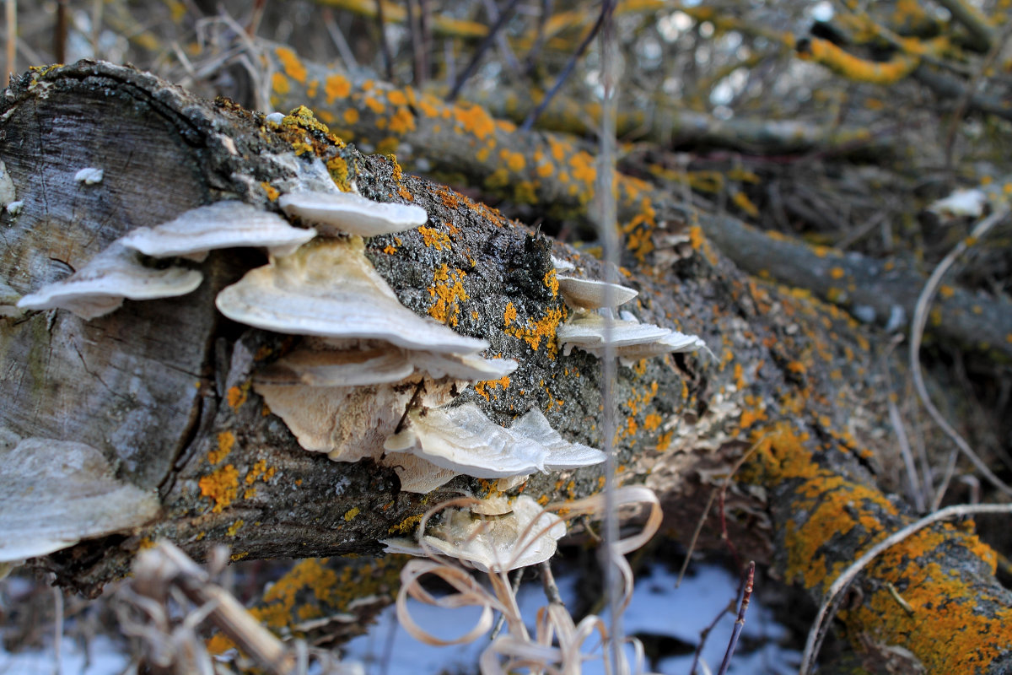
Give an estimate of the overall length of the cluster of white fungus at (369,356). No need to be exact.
15 centimeters
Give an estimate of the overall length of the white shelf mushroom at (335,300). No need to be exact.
5 centimeters
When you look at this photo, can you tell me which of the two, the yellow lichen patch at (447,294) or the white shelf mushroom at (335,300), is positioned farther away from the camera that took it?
the yellow lichen patch
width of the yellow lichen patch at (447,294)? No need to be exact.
1 centimeter
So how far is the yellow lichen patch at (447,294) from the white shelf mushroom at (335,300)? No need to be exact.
5 centimeters
